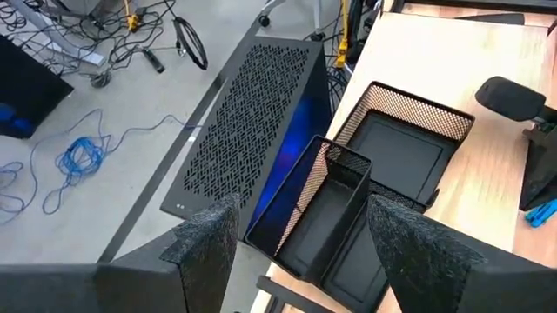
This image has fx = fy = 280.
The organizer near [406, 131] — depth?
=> around 320 millimeters
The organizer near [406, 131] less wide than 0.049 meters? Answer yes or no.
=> no
